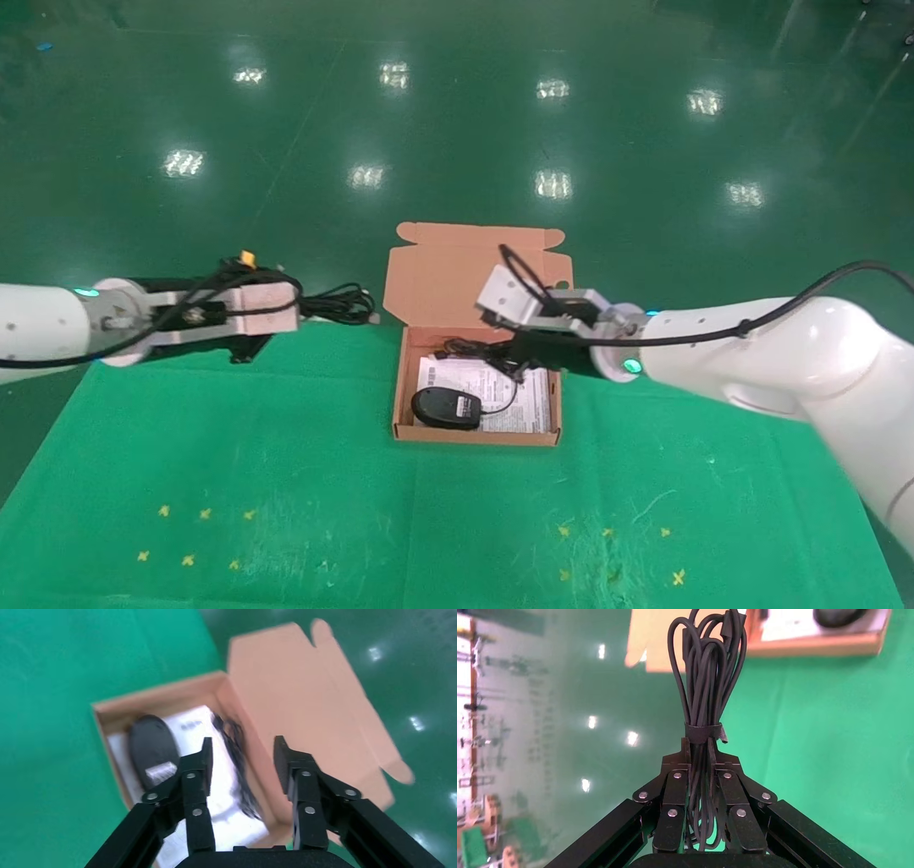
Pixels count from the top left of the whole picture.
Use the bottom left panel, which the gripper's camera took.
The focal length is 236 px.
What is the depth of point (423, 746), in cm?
44.5
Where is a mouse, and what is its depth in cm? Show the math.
Position in the image: (153, 749)
Endpoints: (130, 760), (174, 739)
Apparent size = √((174 − 130)² + (760 − 739)²) = 49 px
Physical size ≈ 5.7 cm
Depth = focal length × physical size ÷ apparent size = 236 × 5.7 ÷ 49 = 27.5 cm
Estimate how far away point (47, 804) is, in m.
0.261
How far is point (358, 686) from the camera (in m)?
0.410
